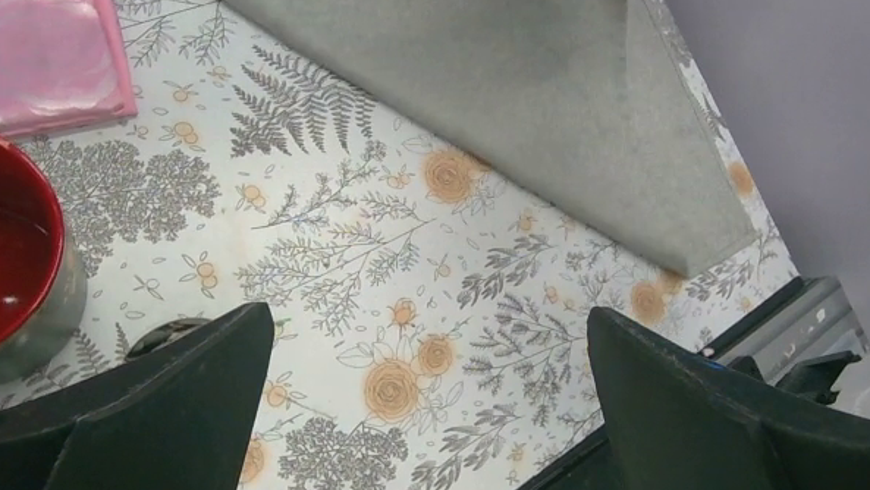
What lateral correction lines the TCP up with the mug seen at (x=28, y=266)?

left: 21.9 cm

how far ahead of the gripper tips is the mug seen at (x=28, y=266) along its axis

10.8 cm

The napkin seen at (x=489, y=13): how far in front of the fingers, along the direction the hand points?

41.7 cm

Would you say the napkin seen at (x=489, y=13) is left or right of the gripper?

right

